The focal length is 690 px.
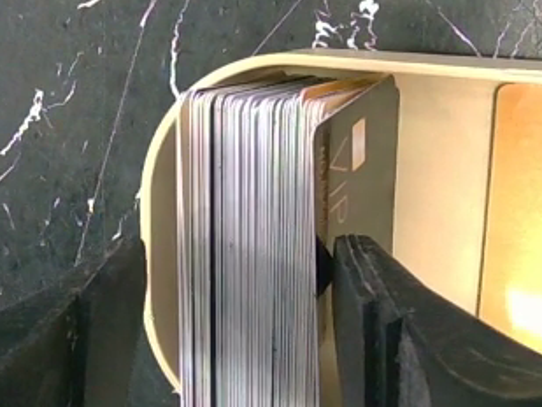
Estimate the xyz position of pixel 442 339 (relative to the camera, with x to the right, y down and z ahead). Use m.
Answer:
(0.021, 0.017, 0.087)

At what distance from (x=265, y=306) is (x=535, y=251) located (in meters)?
0.085

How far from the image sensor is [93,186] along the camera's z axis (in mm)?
224

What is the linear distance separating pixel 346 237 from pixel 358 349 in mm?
34

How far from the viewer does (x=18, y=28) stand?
0.216m

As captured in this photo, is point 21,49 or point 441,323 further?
point 21,49

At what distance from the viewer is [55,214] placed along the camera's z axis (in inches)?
9.09

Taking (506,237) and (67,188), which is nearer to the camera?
(506,237)

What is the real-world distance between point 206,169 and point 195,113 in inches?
0.47

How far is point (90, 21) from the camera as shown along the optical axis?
20.9 centimetres

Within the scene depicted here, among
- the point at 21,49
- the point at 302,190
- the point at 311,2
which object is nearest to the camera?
the point at 302,190

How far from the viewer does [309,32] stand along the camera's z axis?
7.63 inches

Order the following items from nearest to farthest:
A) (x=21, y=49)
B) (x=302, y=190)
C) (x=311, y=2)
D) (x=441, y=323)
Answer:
(x=441, y=323) < (x=302, y=190) < (x=311, y=2) < (x=21, y=49)

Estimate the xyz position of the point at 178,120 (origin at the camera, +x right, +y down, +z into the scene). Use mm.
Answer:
(-20, -18, 147)

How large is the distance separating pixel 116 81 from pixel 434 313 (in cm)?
14.6

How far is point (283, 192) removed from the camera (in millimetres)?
141

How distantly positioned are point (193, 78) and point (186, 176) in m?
0.068

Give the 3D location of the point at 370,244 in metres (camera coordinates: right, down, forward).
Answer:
(0.019, 0.008, 0.134)

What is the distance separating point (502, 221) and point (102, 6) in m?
0.133

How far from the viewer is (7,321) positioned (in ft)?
0.306

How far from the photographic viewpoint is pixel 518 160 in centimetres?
18.5

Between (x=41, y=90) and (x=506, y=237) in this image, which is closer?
(x=506, y=237)

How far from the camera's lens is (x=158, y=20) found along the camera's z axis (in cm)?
20.4
